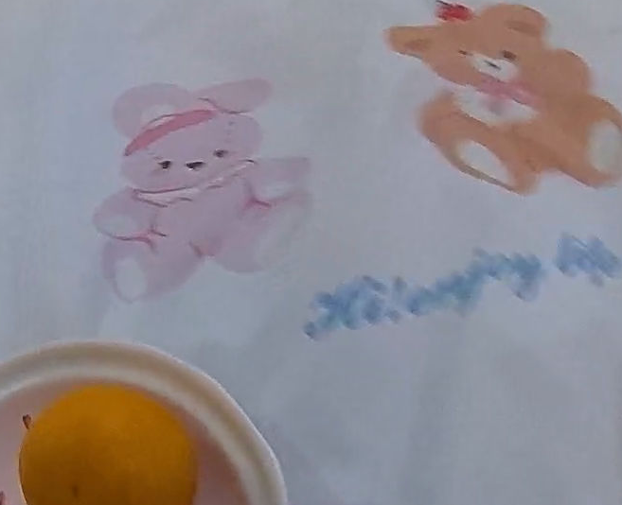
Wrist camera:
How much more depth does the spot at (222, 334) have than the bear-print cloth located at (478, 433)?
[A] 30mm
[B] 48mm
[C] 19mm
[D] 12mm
[B]

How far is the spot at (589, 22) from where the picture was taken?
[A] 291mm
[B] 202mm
[A]

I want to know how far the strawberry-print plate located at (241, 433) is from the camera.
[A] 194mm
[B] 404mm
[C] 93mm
[A]

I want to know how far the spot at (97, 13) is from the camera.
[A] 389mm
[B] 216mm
[A]

